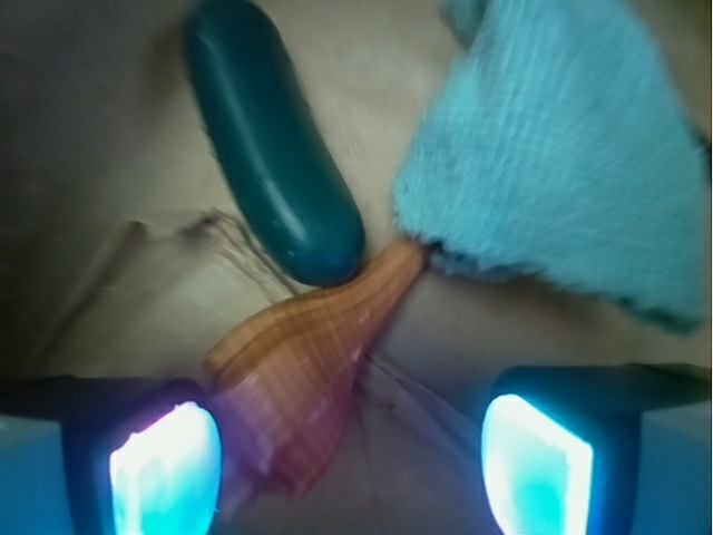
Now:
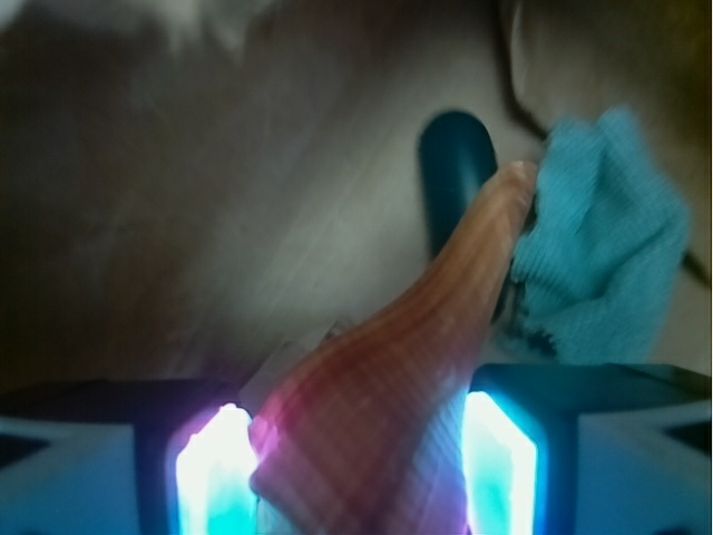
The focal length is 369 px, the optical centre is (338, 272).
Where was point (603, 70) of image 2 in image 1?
out of view
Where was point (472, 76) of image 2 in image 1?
out of view
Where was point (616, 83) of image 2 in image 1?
out of view
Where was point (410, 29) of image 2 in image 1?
out of view
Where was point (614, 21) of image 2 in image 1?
out of view
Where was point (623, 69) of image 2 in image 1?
out of view
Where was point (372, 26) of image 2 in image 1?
out of view
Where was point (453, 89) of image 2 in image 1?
out of view
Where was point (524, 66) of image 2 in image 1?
out of view
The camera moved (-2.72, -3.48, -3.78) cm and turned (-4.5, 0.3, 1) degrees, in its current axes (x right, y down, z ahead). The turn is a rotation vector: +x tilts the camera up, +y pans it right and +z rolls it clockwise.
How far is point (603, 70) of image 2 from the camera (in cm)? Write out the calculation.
Match in image 1: out of view, so can't triangulate
Estimated depth ~ 12.4 cm
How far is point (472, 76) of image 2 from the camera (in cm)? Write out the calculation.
Match in image 1: out of view, so can't triangulate
Estimated depth ~ 12.6 cm
